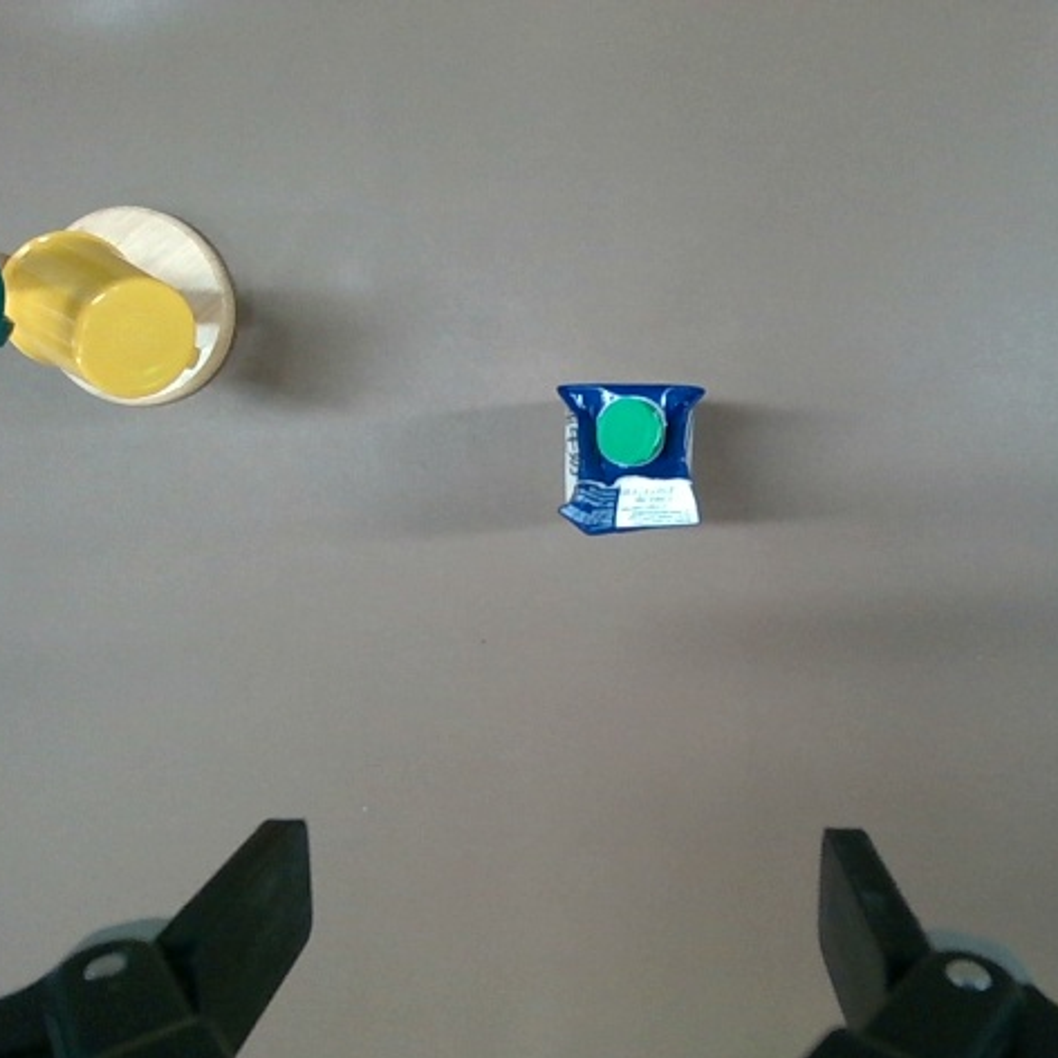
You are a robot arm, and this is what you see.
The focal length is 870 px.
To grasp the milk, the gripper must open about 2.3 in.
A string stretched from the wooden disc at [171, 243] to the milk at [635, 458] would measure 15.4 in.
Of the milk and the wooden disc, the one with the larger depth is the wooden disc.
